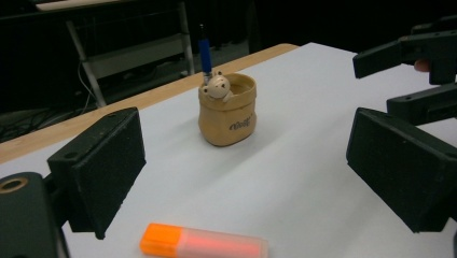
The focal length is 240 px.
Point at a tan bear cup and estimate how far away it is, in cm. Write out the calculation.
Pixel: (227, 118)
Endpoints: (201, 109), (253, 109)
Size in the image = 253 - 201 = 52 px
Physical size ≈ 7.1 cm
Distance = focal length * physical size / size in the image = 240 * 7.1 / 52 = 32.8 cm
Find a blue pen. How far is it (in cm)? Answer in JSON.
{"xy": [204, 42], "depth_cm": 25.9}
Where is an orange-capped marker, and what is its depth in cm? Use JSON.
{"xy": [170, 241], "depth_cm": 20.9}
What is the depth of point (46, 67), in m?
1.418
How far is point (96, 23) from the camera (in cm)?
171.9
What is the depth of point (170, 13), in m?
2.107
